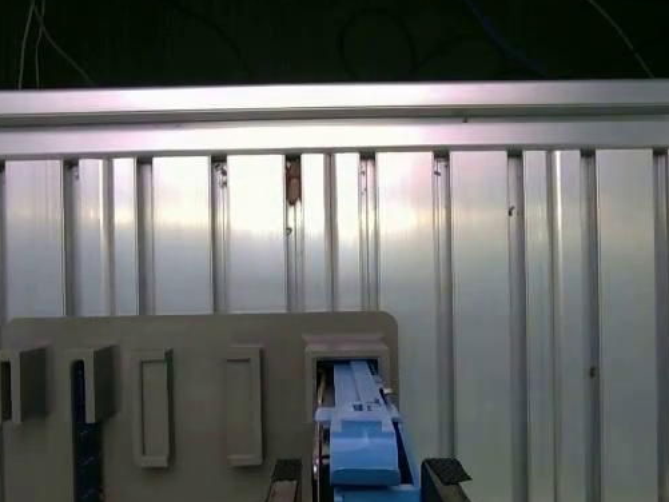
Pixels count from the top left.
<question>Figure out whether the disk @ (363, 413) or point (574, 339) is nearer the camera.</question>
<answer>The disk @ (363, 413) is closer to the camera.</answer>
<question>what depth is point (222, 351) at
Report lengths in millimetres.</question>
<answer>Around 271 millimetres.</answer>
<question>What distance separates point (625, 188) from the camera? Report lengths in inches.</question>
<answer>11.3 inches, roughly.</answer>
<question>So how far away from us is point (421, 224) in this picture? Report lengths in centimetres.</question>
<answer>28.5 centimetres from the camera.</answer>
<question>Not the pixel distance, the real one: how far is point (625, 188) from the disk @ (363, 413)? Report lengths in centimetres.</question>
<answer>Looks like 21.7 centimetres.</answer>
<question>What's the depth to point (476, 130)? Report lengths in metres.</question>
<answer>0.287 metres.</answer>
